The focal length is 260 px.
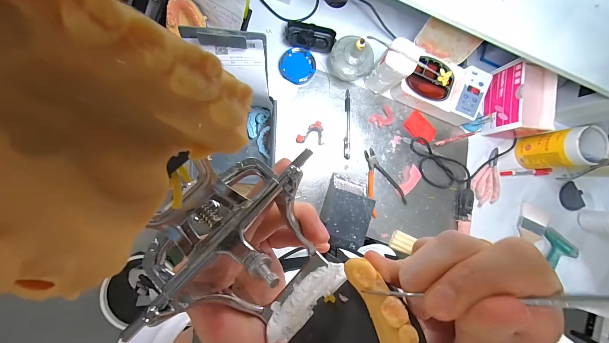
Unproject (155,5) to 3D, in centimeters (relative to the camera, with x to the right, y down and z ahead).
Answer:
(-32.1, -35.9, 56.5)

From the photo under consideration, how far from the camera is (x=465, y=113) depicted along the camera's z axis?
0.58 meters

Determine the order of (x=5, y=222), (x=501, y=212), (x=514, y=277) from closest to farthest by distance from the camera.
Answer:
(x=5, y=222) < (x=514, y=277) < (x=501, y=212)

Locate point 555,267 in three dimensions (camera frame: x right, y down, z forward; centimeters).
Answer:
(62.6, 24.0, 65.3)

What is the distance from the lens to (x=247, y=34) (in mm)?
379

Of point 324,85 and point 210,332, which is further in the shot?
point 324,85

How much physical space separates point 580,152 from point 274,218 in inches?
28.03

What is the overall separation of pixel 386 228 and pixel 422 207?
10.0 cm

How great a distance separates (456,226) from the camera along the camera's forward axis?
0.62 metres

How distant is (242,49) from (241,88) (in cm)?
38.0

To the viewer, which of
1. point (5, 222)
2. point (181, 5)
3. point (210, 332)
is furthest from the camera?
point (181, 5)

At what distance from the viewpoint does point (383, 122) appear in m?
0.60

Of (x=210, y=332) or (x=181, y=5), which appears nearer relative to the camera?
(x=210, y=332)

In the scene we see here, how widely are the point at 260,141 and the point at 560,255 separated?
77.0 cm

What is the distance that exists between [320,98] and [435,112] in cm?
26.4

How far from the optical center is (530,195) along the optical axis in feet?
2.15

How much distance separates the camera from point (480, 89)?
1.890 ft

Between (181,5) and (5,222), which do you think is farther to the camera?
(181,5)

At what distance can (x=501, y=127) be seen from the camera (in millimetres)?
593

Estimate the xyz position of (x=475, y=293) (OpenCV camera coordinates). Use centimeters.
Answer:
(6.7, 4.7, 10.2)

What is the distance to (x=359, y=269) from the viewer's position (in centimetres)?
12.5

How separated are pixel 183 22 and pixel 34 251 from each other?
0.57m

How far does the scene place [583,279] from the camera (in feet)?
2.12
